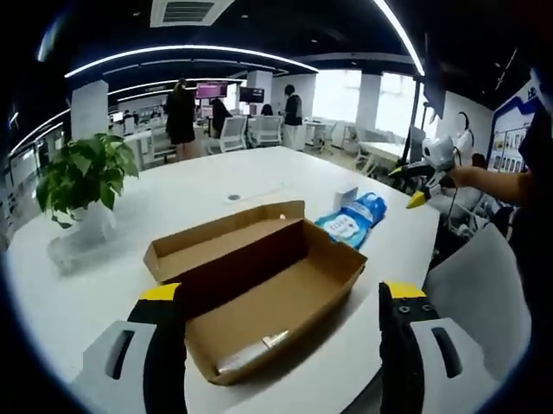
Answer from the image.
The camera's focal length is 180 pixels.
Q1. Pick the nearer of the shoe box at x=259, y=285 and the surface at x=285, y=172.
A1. The shoe box at x=259, y=285

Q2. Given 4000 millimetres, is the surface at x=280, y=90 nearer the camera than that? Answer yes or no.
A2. No

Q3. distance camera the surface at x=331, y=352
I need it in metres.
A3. 0.206 metres

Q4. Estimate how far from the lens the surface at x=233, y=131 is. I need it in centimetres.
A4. 252.2 centimetres

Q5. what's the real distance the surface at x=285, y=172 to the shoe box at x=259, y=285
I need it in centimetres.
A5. 62.4 centimetres

